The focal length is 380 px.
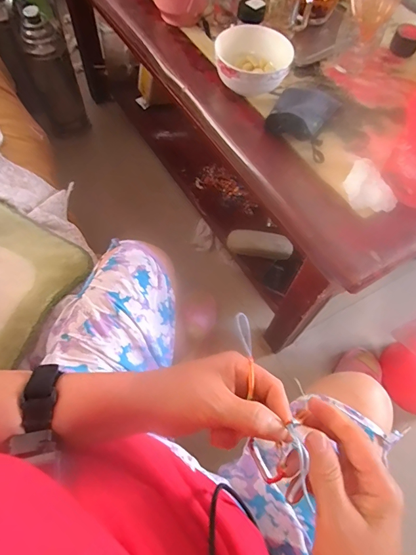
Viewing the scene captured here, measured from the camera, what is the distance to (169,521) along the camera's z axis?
297mm

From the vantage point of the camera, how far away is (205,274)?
1.003 meters

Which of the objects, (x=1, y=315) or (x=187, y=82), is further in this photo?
(x=187, y=82)

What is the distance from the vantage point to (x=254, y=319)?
988 mm

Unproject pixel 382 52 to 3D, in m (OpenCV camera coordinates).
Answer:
(0.344, -0.444, 0.747)

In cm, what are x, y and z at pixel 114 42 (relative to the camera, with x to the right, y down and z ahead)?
(-27.5, -69.0, 111.1)

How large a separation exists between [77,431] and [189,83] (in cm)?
61.7

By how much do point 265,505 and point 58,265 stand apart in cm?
42.9

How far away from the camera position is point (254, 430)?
276 mm

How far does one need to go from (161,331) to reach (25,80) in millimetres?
1039

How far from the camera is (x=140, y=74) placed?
1113 millimetres

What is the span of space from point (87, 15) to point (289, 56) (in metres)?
0.788

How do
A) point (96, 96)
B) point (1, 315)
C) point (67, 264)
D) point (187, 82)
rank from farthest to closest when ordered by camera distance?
point (96, 96), point (187, 82), point (67, 264), point (1, 315)

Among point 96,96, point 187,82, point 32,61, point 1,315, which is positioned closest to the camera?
point 1,315

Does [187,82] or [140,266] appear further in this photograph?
[187,82]

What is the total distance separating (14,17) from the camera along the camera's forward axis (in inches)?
40.24

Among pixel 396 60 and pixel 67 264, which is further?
pixel 396 60

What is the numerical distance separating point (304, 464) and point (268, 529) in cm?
18.1

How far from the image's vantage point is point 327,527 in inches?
10.12

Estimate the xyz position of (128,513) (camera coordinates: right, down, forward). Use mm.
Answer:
(-59, 176, 282)

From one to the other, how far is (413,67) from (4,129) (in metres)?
0.803

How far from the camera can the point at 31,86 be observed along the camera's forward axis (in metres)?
1.158

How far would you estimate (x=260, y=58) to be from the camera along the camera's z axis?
2.187 feet
